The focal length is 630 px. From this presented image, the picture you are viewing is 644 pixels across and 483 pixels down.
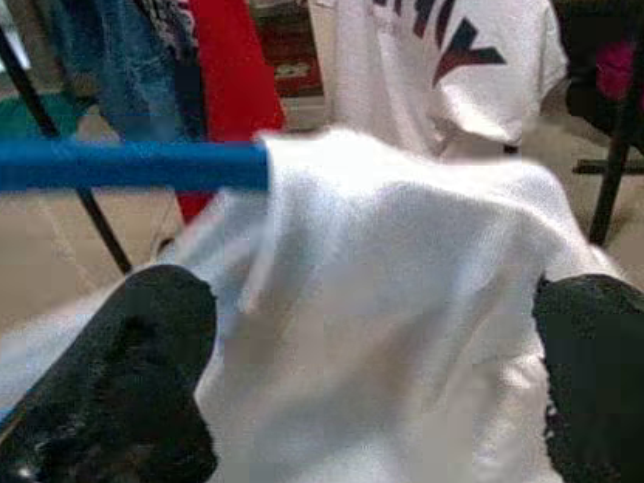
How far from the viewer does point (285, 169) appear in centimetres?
9.8

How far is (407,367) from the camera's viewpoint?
13.8 centimetres

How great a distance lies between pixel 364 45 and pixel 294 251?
0.794m

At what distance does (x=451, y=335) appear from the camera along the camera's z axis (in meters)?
0.131

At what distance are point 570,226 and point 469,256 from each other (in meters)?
0.022

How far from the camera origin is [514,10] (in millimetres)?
635

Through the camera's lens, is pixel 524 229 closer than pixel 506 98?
Yes

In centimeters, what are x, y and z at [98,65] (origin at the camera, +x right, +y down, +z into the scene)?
(-30.1, -23.5, 83.1)

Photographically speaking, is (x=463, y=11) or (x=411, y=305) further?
(x=463, y=11)

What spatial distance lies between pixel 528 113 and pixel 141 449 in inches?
25.38

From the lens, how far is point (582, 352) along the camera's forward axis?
3.41 inches

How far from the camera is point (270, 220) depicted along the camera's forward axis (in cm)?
10.1

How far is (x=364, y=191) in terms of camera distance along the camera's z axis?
0.102 metres

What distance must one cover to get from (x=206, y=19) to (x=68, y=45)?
32.0 cm

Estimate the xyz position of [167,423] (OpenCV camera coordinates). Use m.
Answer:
(-0.018, 0.021, 0.072)

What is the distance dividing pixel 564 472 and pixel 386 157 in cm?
5.7

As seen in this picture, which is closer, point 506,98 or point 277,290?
point 277,290

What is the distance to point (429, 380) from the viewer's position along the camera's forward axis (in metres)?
0.143

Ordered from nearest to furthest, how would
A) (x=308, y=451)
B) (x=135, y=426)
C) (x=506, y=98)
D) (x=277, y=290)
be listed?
(x=135, y=426)
(x=277, y=290)
(x=308, y=451)
(x=506, y=98)

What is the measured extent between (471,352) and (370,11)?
2.482 ft

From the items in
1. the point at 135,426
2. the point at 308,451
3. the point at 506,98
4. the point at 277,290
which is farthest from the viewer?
the point at 506,98

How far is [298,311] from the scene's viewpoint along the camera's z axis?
0.374 feet

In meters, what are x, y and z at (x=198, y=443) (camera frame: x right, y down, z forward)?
(-0.015, 0.025, 0.077)
